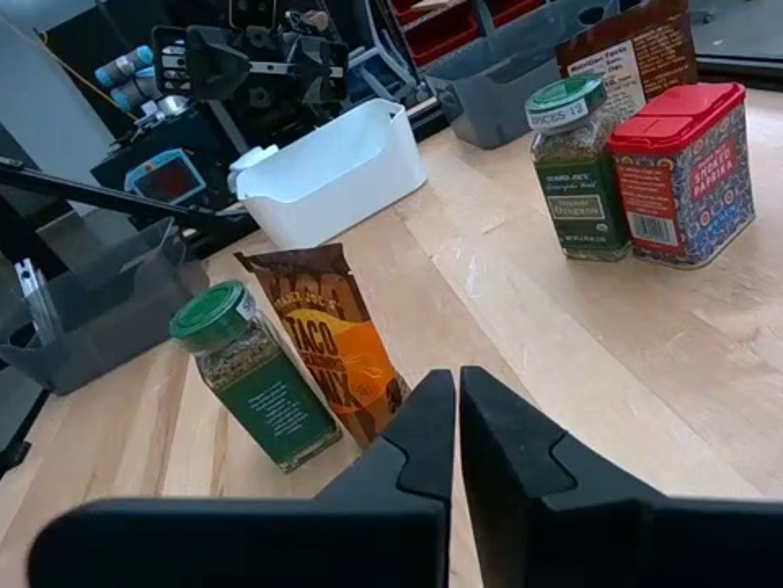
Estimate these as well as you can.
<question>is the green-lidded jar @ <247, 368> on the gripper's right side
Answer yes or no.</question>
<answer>no</answer>
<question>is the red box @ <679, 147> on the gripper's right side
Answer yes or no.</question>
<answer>yes</answer>
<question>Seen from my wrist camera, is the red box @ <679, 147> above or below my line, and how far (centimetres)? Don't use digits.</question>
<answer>three centimetres up</answer>
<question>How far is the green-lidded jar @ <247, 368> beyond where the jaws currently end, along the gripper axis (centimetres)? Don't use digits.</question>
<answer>fourteen centimetres</answer>
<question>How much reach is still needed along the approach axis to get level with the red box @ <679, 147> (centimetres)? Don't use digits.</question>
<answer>seventeen centimetres</answer>
